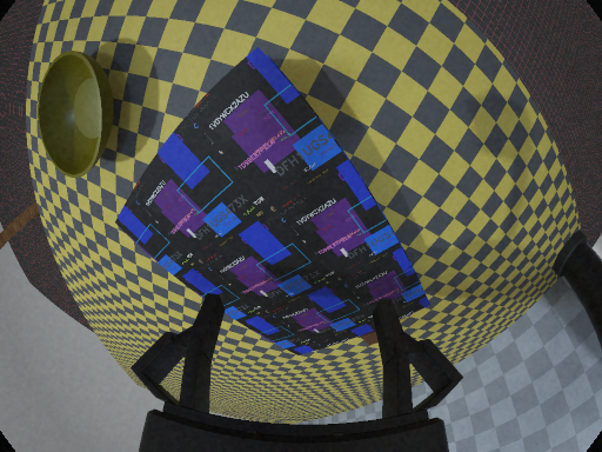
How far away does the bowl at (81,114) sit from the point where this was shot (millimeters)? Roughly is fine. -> 109 mm
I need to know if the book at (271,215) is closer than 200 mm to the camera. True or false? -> true
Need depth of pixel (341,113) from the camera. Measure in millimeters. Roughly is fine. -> 125 mm
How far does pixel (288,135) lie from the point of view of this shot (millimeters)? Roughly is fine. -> 107 mm
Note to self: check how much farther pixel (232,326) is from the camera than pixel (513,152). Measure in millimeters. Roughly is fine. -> 138 mm
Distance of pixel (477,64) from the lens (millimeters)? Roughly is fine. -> 93 mm
